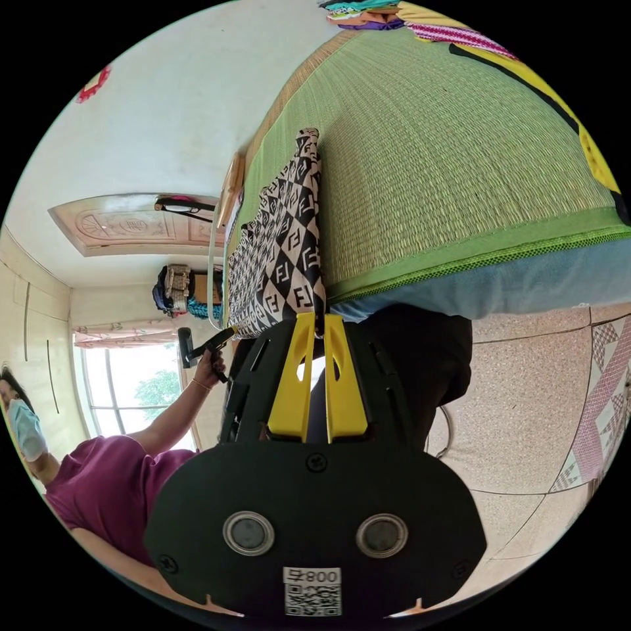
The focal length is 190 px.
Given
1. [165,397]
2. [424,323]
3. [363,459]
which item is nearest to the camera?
[363,459]

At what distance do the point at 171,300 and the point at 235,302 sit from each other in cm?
225.1

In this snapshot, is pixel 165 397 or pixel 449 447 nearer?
pixel 449 447

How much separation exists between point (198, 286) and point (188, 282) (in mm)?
197

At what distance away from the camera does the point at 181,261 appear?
80.89 inches

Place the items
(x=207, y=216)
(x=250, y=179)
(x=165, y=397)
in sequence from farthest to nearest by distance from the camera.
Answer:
(x=165, y=397) > (x=207, y=216) > (x=250, y=179)

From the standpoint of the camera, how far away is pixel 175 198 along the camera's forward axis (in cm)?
102.0

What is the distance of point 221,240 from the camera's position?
1959 millimetres

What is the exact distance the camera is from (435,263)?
132 millimetres

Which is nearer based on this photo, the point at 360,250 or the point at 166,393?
the point at 360,250

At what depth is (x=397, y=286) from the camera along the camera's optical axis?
0.551 feet

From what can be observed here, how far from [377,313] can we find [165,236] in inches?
97.73

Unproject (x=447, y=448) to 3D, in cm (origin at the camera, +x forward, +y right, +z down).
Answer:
(60.1, 57.2, 56.5)

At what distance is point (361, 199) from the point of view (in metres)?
0.198

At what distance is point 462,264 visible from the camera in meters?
0.116

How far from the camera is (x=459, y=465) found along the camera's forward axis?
20.97 inches

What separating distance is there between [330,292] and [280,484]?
22.2cm

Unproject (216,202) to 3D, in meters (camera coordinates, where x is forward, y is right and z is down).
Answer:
(1.212, -0.855, -0.993)

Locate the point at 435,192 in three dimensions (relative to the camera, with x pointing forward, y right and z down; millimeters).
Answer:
(125, 105, -117)

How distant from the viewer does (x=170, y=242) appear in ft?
5.657

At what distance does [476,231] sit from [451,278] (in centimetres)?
4.5

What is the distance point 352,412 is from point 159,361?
388.5cm

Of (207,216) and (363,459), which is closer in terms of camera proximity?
(363,459)
